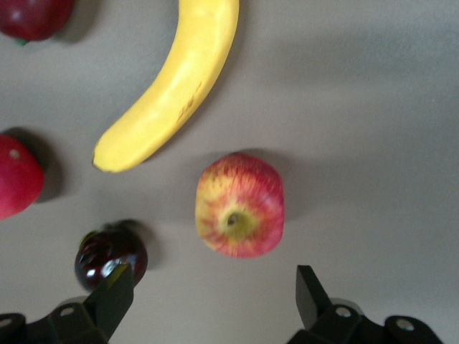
Would pulling the apple @ column 239, row 193 toward the small dark maroon fruit @ column 113, row 246 mean dragging it to the right in the image?

no

In this photo, which way should my eyes move to go from the small dark maroon fruit @ column 113, row 246 to the yellow banana @ column 187, row 77, right or left?

right

After a quarter turn clockwise of the image, which of the yellow banana @ column 187, row 77 or the apple @ column 239, row 193 lies closer to the right edge?

the yellow banana

